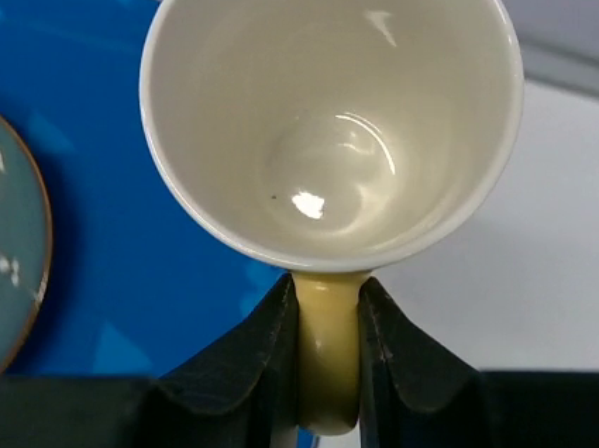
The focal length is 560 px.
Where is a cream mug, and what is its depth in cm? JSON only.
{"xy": [333, 83], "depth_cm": 15.5}
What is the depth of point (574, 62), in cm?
40.5
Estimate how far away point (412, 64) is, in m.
0.142
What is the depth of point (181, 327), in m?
0.323
